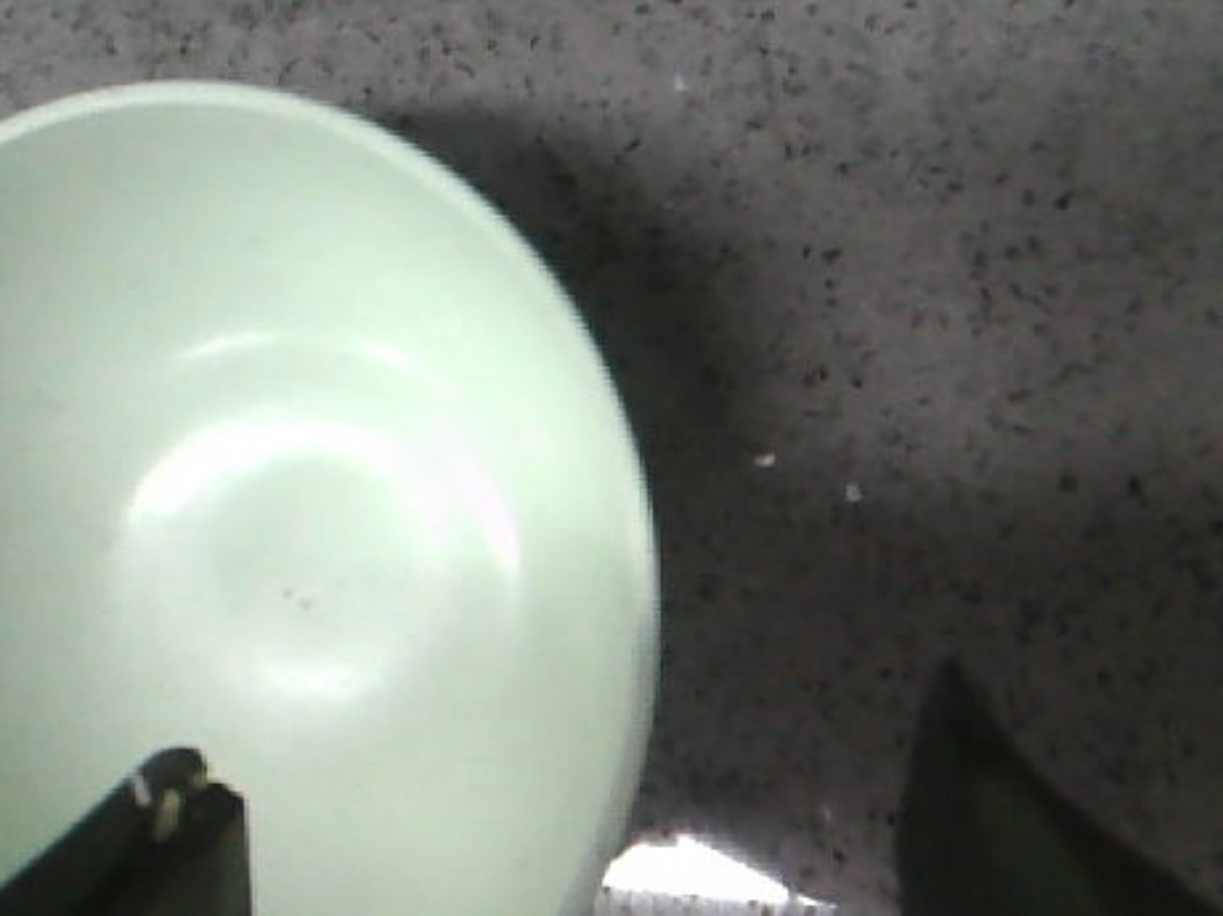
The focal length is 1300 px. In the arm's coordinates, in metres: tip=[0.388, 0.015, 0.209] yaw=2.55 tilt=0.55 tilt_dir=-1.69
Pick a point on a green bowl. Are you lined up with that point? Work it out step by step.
Green bowl: at (184, 420)
Spot straight below the gripper: (725, 747)
Offset right in the image ≈ -0.088 m
Offset up in the image ≈ 0.055 m
Image right, in the arm's axes = (cos(yaw), sin(yaw)) = (cos(2.55), sin(2.55)) = (-0.830, 0.558)
Image up, in the arm's axes = (-sin(yaw), cos(yaw)) = (-0.558, -0.830)
Move = offset right × image right + offset up × image up = -0.088 × (-0.830, 0.558) + 0.055 × (-0.558, -0.830) = (0.042, -0.095) m
New position = tip + move = (0.388, 0.015) + (0.042, -0.095) = (0.430, -0.080) m
Distance to move = √(0.042² + (-0.095)²) = 0.104 m
Lined up (within 0.02 m)? 0.104 ≥ 0.02, so no
